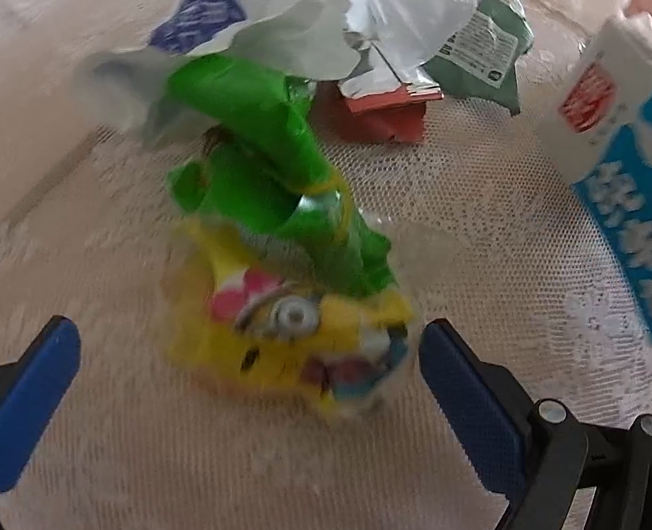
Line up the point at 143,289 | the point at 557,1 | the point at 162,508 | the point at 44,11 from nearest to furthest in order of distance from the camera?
the point at 162,508 < the point at 143,289 < the point at 44,11 < the point at 557,1

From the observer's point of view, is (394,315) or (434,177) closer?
(394,315)

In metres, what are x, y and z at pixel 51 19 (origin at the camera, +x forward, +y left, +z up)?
(0.195, 0.177, 0.161)

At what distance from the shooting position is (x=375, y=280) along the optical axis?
0.464ft

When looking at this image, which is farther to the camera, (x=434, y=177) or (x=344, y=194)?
(x=434, y=177)

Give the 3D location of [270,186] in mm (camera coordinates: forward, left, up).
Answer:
(112, 15, 21)

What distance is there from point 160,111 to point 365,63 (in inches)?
3.15

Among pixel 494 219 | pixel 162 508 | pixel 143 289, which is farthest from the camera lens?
pixel 494 219

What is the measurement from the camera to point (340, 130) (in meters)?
0.174

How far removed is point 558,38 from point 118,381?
33.0cm

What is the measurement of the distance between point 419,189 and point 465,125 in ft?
0.160

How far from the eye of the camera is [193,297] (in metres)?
0.112

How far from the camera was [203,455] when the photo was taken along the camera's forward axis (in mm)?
120

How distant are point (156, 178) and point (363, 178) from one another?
85 mm

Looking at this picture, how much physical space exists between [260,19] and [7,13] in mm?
259

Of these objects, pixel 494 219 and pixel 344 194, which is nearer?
pixel 344 194

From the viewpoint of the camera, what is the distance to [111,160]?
0.156 meters

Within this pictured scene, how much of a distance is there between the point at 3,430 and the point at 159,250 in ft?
0.308

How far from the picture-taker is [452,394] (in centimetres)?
10.0

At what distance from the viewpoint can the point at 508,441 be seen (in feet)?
0.243

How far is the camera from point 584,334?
150mm

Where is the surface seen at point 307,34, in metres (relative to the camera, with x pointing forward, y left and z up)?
(0.106, 0.003, 0.065)

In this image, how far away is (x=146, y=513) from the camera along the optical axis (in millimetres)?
109
